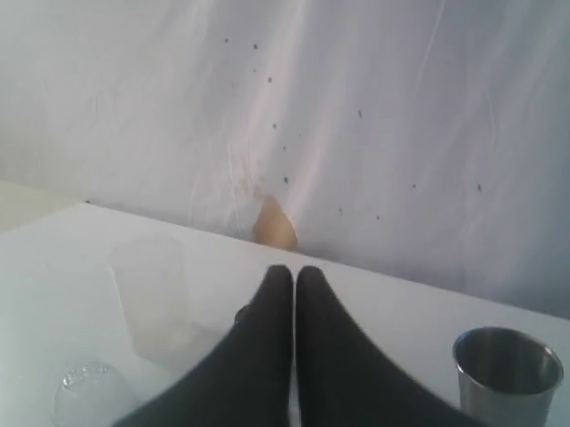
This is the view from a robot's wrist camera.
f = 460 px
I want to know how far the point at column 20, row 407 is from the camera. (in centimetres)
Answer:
Somewhere near 57.6 cm.
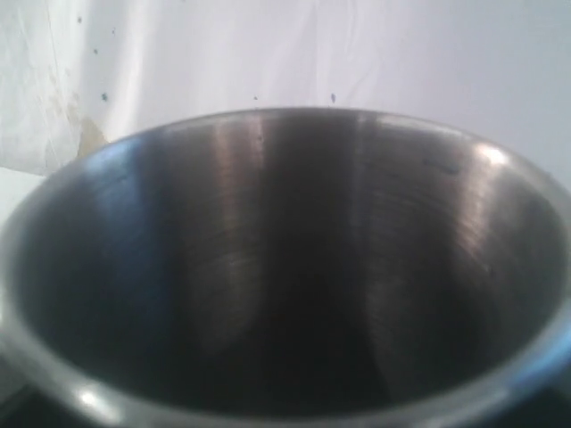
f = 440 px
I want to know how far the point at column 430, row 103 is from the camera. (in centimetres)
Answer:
Somewhere near 48.7 cm.
